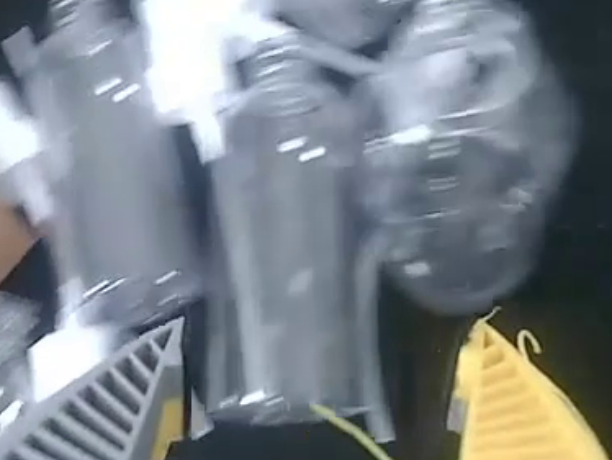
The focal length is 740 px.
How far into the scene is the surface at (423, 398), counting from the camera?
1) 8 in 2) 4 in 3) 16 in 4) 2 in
1)
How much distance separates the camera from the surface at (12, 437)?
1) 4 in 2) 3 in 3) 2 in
1)
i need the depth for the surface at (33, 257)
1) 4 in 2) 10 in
2)
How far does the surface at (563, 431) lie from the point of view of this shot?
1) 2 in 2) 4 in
2)
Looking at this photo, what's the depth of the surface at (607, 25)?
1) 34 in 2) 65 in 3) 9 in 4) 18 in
3)
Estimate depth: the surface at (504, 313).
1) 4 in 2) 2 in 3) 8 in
3)
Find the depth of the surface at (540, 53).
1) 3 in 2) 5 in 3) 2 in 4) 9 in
4)
